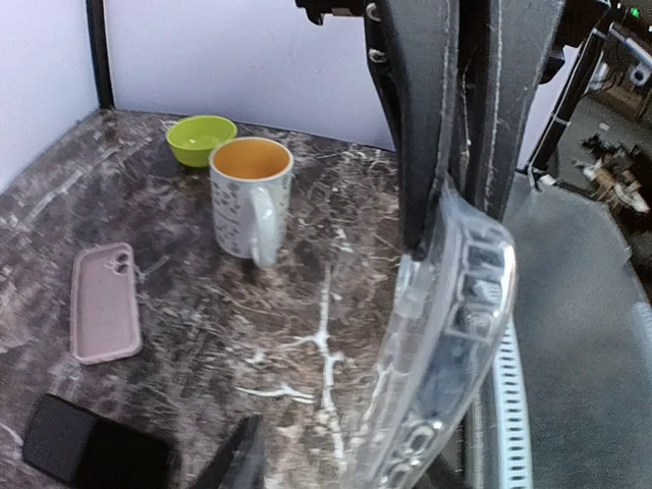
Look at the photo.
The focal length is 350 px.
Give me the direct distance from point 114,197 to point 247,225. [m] roughly 0.25 metres
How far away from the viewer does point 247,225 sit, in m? roughly 0.36 metres
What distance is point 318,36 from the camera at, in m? roughly 0.58 metres
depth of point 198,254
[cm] roughly 41 centimetres
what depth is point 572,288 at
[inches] roughly 18 inches
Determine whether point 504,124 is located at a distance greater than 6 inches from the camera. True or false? false
